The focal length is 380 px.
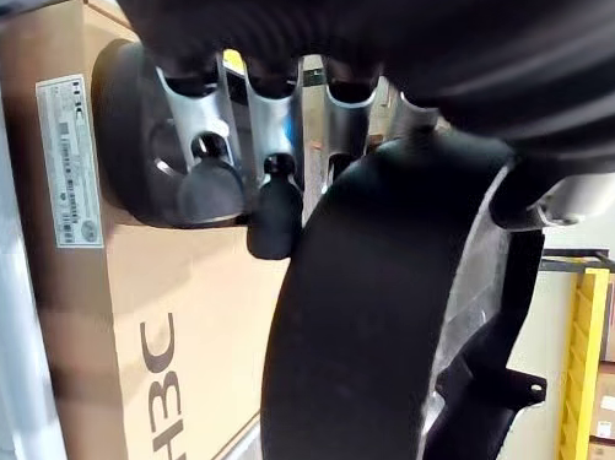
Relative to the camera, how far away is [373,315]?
3.75 inches

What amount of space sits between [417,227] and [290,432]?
2.56 inches

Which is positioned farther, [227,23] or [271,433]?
[271,433]

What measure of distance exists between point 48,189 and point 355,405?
285 mm

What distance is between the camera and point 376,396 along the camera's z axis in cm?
9.0

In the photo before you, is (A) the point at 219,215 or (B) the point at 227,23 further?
(A) the point at 219,215

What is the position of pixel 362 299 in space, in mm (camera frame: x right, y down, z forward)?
(15, 19, 99)

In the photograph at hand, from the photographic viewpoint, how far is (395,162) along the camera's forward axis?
0.11 metres

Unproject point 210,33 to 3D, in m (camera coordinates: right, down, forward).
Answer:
(-0.017, -0.035, 0.075)

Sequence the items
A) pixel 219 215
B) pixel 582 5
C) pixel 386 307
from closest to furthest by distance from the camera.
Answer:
1. pixel 582 5
2. pixel 386 307
3. pixel 219 215

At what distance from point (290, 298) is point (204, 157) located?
50 mm

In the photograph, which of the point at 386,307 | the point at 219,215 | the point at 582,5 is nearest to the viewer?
the point at 582,5

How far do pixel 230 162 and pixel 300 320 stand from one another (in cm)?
5.6

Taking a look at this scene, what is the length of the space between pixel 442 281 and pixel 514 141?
0.03m

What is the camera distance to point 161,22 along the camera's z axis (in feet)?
0.24

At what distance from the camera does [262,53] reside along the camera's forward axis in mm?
80

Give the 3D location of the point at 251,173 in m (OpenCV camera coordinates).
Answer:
(-0.026, -0.026, 0.185)

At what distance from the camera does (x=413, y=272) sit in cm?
9.3

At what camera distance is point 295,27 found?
0.07 m

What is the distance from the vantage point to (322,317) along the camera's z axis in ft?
0.34

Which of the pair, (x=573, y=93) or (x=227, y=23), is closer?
(x=573, y=93)

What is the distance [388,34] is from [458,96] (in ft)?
0.04

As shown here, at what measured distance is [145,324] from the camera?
1.017 ft
